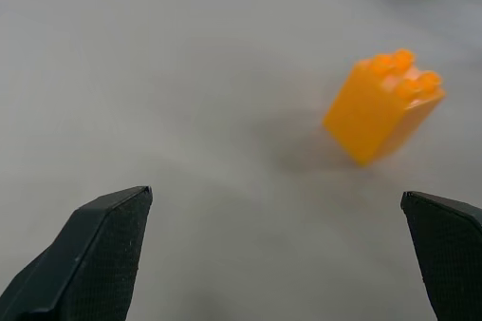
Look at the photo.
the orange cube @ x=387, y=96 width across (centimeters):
4.6
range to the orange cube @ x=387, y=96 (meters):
0.149
